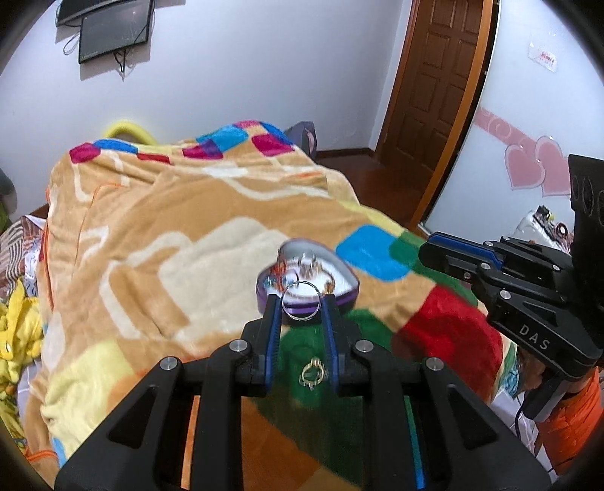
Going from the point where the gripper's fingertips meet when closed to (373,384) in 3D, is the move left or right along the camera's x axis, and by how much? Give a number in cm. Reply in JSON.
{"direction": "right", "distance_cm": 2.2}

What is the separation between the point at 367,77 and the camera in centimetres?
152.0

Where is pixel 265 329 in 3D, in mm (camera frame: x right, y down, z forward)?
(-16, 35, 91)

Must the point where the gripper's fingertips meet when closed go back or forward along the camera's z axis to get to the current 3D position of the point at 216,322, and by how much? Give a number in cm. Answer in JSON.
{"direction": "forward", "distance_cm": 7.8}

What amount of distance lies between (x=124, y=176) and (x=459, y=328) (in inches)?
27.06

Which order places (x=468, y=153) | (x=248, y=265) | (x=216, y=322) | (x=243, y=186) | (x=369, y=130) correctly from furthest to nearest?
1. (x=369, y=130)
2. (x=468, y=153)
3. (x=243, y=186)
4. (x=248, y=265)
5. (x=216, y=322)

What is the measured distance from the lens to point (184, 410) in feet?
0.18

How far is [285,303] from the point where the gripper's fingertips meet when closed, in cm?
7.7

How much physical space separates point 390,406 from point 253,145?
72.0cm

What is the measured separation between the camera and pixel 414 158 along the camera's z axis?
1745mm

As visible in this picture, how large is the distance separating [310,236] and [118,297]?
10.25 inches

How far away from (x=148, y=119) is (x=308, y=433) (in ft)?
4.78

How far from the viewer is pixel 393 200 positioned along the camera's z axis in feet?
5.35

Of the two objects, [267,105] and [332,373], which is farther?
[267,105]

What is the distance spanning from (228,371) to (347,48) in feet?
6.34

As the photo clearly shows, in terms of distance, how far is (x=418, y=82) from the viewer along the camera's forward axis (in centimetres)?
138.6

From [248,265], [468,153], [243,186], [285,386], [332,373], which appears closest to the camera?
[332,373]

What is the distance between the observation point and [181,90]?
3.116ft

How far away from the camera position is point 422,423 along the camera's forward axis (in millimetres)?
50

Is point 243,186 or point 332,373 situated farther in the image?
point 243,186

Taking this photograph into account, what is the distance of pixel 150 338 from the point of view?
162 mm

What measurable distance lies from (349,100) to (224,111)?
1.03m

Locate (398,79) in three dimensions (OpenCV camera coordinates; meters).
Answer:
(0.836, -1.429, 1.518)

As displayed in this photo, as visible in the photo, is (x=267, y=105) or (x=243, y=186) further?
(x=267, y=105)

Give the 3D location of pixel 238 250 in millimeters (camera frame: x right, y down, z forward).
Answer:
(-82, 9, 288)

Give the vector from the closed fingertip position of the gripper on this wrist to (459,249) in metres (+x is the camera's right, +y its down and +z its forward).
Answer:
(0.108, -0.031, 0.004)

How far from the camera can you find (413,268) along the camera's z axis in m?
0.29
